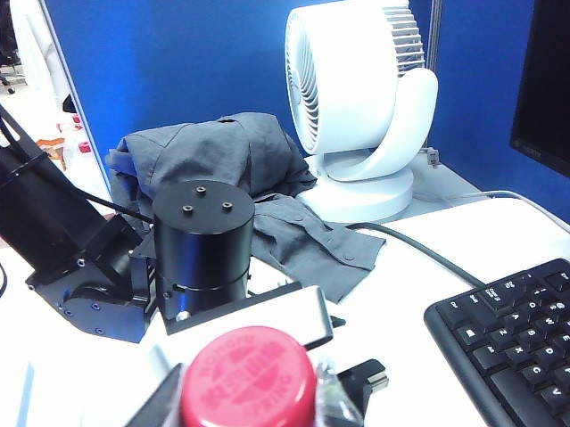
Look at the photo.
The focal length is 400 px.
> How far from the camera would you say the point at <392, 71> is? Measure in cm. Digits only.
48.7
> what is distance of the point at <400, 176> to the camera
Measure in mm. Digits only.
617
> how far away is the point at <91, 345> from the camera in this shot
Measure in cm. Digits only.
39.1
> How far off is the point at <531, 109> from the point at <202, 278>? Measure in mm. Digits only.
310
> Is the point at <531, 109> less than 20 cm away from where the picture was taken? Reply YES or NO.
NO.
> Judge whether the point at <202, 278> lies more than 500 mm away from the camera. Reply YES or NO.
NO.
